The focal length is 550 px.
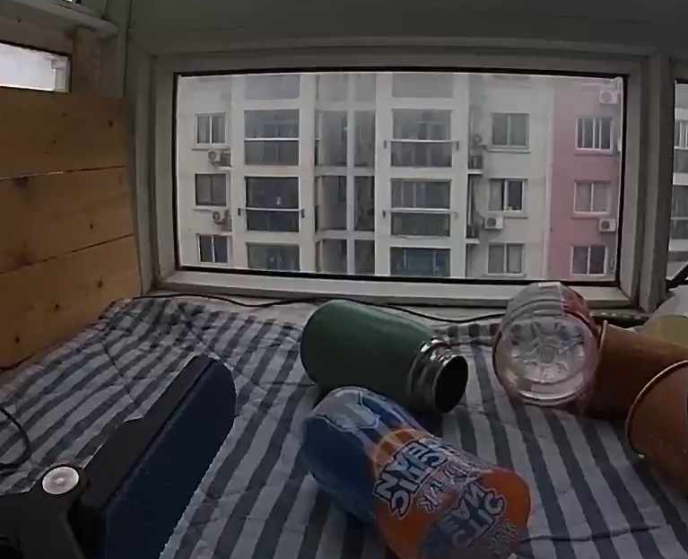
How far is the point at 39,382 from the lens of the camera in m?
0.43

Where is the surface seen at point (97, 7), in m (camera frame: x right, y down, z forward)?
(-0.365, -0.353, 0.651)

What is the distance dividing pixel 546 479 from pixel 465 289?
16.81 inches

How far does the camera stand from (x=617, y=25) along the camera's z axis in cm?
56.4

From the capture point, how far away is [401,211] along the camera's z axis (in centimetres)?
73.5

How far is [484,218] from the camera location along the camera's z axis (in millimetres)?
713

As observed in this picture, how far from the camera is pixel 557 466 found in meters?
0.33

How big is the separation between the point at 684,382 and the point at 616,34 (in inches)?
19.05

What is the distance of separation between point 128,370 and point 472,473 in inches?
14.35

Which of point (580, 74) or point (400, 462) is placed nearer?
point (400, 462)

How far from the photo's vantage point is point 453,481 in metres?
0.22

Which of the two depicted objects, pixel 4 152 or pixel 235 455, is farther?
pixel 4 152

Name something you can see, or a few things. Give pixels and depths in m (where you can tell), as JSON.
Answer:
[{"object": "cream cup", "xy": [684, 324], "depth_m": 0.375}, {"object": "green flask", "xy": [381, 360], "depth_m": 0.406}, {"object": "brown paper cup", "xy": [666, 432], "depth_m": 0.269}, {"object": "clear pink cup", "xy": [545, 346]}]

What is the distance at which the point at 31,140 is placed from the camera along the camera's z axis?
0.52 meters

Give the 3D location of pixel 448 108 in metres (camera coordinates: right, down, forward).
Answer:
(0.134, -0.222, 0.685)

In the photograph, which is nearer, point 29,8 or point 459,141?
point 29,8

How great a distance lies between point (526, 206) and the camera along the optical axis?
0.70 meters

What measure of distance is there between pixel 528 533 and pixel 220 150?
655mm
